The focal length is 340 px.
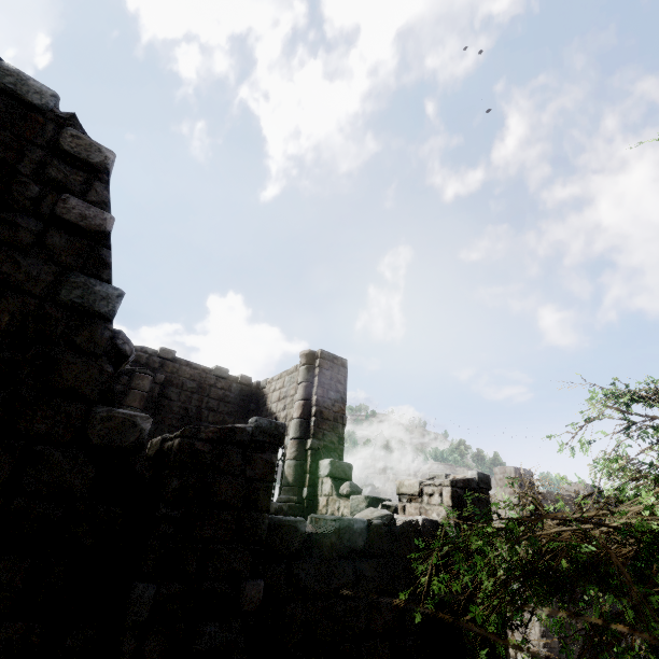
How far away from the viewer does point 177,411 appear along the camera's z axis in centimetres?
1309

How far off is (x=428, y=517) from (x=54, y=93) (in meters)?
8.76

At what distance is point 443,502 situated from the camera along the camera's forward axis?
6474mm

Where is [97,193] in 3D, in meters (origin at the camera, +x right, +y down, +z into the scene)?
(-3.10, -1.81, 4.52)

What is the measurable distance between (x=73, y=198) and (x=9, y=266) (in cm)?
114

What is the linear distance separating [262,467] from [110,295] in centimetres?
286

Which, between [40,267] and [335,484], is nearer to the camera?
[40,267]

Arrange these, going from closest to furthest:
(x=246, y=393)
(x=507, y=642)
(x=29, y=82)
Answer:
(x=507, y=642), (x=29, y=82), (x=246, y=393)

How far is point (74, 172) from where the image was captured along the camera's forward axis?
4.42m

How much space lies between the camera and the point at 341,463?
997 centimetres

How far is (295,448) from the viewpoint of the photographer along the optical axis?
34.6 ft

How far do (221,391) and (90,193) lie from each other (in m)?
11.0

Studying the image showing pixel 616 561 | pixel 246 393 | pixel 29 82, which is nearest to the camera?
pixel 616 561

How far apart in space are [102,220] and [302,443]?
8.19 meters

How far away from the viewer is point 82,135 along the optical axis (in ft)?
15.0

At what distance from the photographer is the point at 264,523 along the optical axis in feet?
13.7

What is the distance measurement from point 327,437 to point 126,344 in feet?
25.6

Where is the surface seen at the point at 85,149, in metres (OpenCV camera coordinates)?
(-3.30, -2.43, 4.56)

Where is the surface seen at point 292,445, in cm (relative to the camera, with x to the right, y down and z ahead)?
(-116, 358, 1066)

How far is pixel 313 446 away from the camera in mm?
10412

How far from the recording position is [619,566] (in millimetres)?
1510

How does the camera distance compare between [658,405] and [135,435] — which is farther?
[135,435]

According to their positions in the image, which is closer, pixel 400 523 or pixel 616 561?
pixel 616 561
